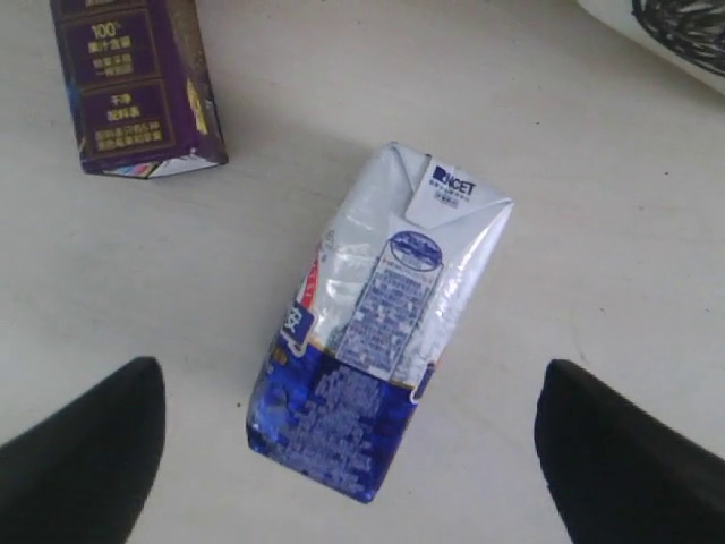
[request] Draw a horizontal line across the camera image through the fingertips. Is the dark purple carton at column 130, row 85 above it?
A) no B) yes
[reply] B
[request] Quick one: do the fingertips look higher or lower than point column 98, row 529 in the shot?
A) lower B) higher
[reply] B
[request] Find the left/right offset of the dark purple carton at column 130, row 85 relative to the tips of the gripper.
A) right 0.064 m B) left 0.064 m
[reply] B
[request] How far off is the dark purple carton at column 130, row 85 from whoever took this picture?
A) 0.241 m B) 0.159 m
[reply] B
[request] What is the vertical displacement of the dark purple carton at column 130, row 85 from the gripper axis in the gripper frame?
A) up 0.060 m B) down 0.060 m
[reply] A
